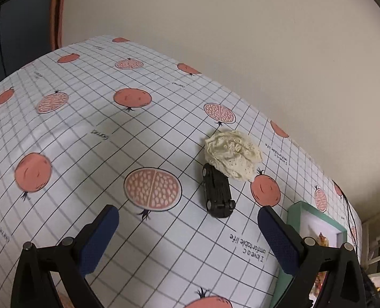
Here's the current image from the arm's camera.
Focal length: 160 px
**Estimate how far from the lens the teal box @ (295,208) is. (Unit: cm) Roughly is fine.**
22 centimetres

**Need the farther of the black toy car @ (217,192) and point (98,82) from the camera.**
point (98,82)

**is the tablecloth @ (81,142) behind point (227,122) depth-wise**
no

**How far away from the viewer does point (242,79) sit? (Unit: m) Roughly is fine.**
0.38 metres

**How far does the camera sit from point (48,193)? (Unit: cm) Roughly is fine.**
14 centimetres

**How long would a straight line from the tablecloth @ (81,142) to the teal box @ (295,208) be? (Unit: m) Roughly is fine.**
0.35 metres

